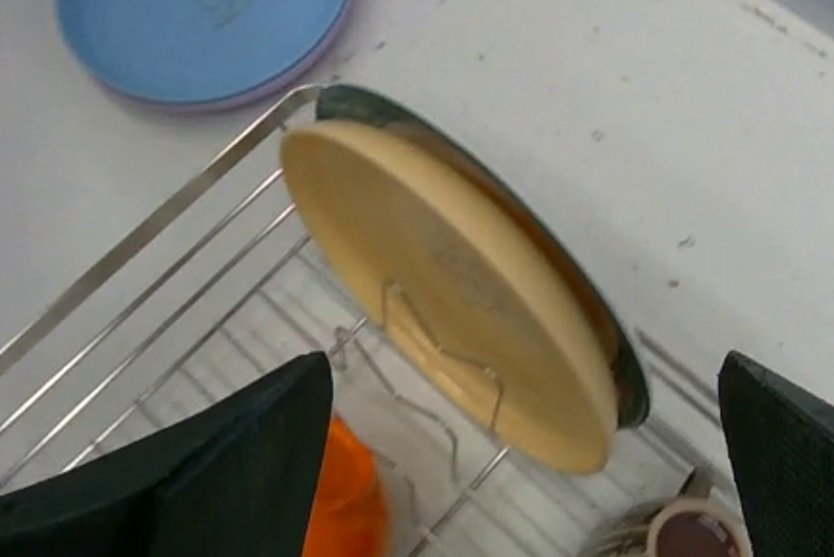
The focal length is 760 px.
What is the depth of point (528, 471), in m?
0.413
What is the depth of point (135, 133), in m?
0.498
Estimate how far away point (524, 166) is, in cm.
48.0
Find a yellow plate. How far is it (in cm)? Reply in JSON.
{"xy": [430, 257], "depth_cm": 34.9}
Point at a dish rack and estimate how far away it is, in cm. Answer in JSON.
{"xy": [145, 344], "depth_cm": 44.5}
